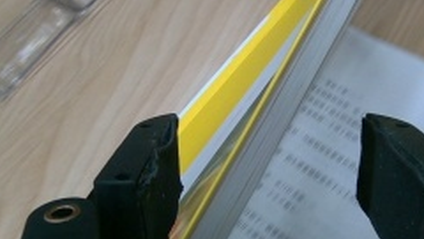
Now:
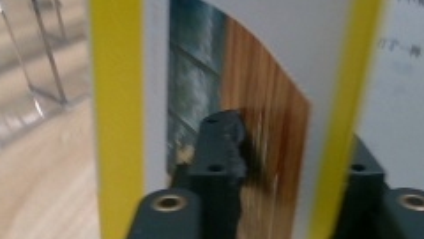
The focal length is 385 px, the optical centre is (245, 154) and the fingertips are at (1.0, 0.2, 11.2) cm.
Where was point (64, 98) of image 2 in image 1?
[73, 3]
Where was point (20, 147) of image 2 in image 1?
[41, 74]
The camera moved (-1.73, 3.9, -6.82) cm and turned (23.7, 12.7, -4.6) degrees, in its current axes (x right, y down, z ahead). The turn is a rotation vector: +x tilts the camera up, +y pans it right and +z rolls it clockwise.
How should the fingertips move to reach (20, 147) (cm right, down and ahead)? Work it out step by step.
Match in image 1: (41, 74)
Lens distortion: small
Without the rotation = (41, 74) rotated by (-23.7, -12.7, 4.6) degrees = (-81, 214)
Disparity in x = -81 − 20 = -101 px
Pixels from centre = -81 − 245 = -326 px
Depth = (focal length × move right − pixels from centre × move ahead) / disparity = (385 × (-1.73) − (-326) × (-6.82)) / (-101) = (-666.05 − 2223.32) / (-101) = -2889.37 / (-101) = 28.6 cm
Right of the camera ≈ -16.9 cm
Down from the camera ≈ -0.5 cm
From the fingertips = (right, down, depth) − fingertips = (-16.9, -0.5, 28.6) − (1.0, 0.2, 11.2) = (-17.9, -0.7, 17.4) cm
Between the fingers? no
